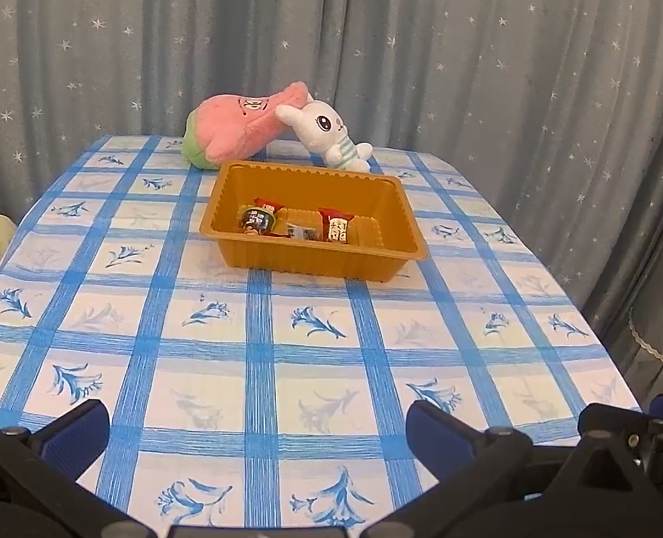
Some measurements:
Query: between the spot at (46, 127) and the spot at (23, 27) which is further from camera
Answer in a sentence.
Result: The spot at (46, 127) is further away.
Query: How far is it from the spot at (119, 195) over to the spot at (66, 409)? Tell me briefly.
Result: Roughly 17.2 in.
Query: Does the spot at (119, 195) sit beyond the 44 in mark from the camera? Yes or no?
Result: No
